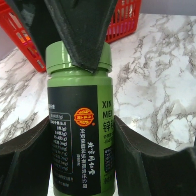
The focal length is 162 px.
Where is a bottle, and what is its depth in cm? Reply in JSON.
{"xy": [79, 122], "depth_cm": 10.1}
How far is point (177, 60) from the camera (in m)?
0.46
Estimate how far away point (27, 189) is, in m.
0.08
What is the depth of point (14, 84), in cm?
54.0
